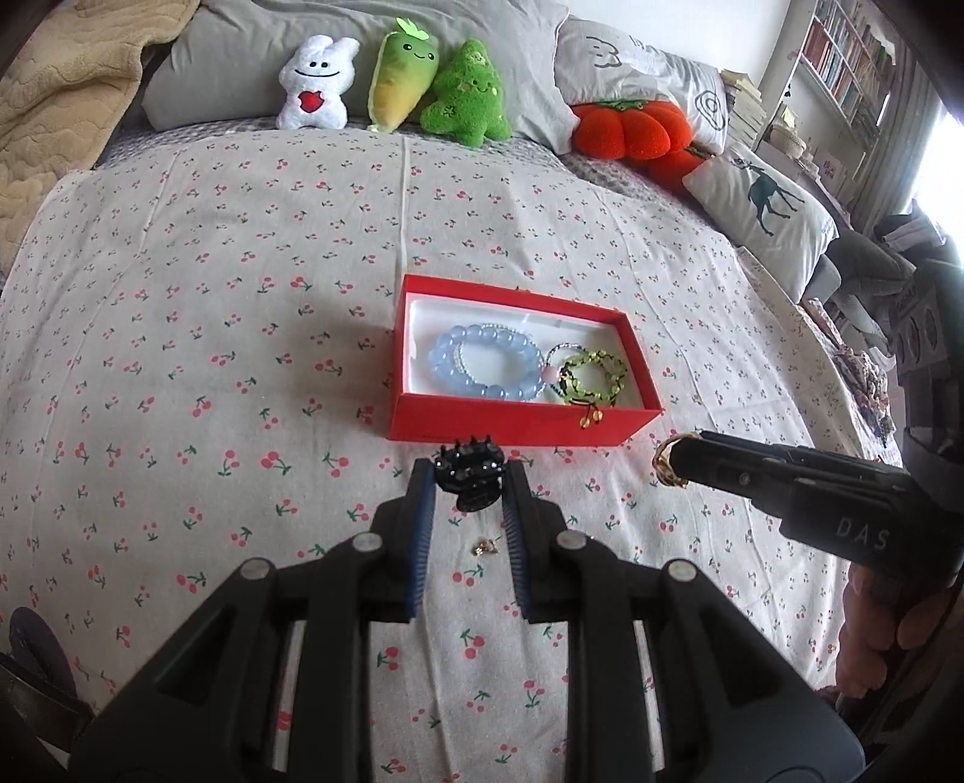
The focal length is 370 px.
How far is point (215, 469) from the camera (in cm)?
17.4
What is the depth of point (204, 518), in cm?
15.7
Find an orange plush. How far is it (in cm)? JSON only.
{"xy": [647, 134], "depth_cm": 61.9}
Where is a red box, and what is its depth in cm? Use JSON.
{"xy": [420, 417], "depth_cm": 20.4}
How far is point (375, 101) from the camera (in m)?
0.443
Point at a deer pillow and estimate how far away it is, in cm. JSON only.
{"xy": [764, 213], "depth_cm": 58.1}
